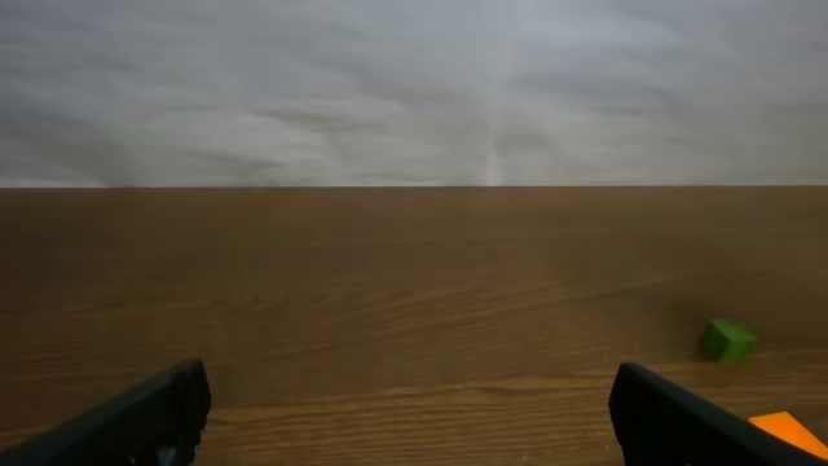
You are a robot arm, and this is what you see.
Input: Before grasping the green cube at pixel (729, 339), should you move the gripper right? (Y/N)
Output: Y.
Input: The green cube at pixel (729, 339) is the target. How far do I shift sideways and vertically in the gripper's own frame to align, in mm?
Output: 264mm right, 166mm down.
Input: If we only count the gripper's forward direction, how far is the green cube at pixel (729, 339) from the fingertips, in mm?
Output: Roughly 224mm.
